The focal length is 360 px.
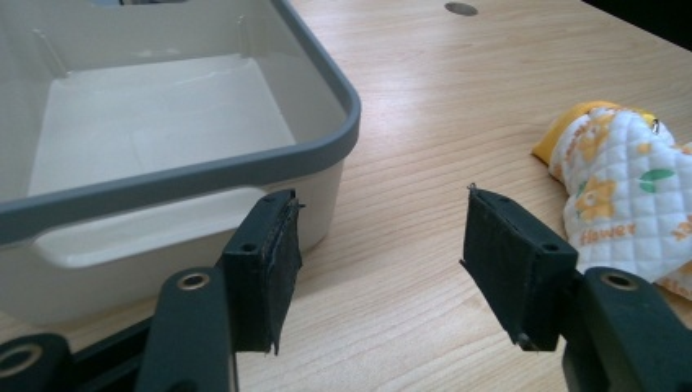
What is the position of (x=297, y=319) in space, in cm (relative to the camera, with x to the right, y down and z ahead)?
(-2.6, 6.6, 19.0)

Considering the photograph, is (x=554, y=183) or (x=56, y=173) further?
(x=554, y=183)

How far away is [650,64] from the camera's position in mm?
446

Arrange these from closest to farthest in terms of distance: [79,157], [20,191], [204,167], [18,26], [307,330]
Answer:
[204,167], [307,330], [20,191], [79,157], [18,26]

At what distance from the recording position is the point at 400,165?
0.913 ft

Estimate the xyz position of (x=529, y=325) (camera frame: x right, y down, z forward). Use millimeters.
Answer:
(38, 27, 73)

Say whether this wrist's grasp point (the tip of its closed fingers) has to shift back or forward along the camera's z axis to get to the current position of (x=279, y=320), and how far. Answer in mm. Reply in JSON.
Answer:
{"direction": "back", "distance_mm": 32}

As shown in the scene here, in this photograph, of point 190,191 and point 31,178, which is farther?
point 31,178

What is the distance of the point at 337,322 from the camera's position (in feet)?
0.625

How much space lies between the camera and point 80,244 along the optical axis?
20.9cm

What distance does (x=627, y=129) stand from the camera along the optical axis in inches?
8.56

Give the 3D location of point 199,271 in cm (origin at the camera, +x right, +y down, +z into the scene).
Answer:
(-2.8, 1.5, 6.8)

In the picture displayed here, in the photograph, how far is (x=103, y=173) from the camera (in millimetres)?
247

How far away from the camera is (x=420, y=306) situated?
0.660ft

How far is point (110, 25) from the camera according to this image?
1.023 ft

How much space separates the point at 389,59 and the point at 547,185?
21.5 cm

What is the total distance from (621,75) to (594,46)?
0.254 ft

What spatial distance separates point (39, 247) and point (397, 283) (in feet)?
0.550

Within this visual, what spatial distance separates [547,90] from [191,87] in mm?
363

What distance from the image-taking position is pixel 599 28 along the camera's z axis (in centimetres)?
51.8

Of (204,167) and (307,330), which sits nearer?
(204,167)

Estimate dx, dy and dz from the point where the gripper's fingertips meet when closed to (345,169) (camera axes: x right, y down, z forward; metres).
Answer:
(-0.011, -0.023, 0.158)

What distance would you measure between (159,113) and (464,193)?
0.840 feet

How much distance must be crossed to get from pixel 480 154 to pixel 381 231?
12.4 cm

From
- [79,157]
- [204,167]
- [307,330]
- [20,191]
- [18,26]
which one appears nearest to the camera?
[204,167]

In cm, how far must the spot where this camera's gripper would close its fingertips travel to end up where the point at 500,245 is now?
4.0

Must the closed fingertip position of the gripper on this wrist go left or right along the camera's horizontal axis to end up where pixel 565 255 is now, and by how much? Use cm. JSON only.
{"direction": "right", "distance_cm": 3.2}
